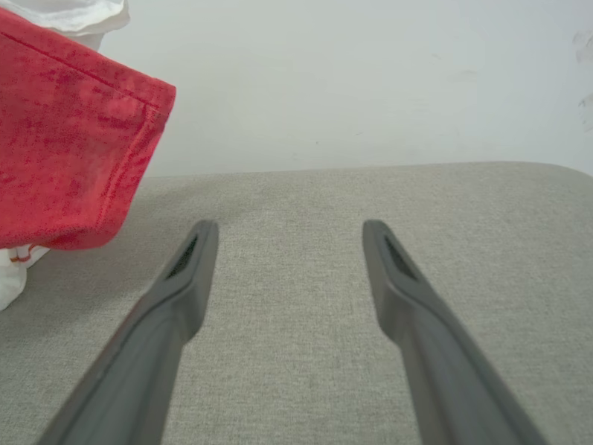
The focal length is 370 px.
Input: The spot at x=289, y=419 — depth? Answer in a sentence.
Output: The estimated depth of the spot at x=289, y=419 from the camera is 21.1 cm.
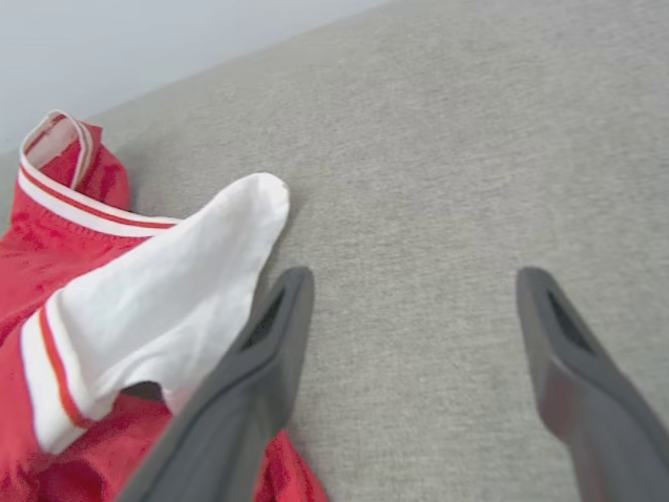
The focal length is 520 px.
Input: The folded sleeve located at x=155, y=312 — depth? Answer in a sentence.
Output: The estimated depth of the folded sleeve located at x=155, y=312 from the camera is 22.6 cm.
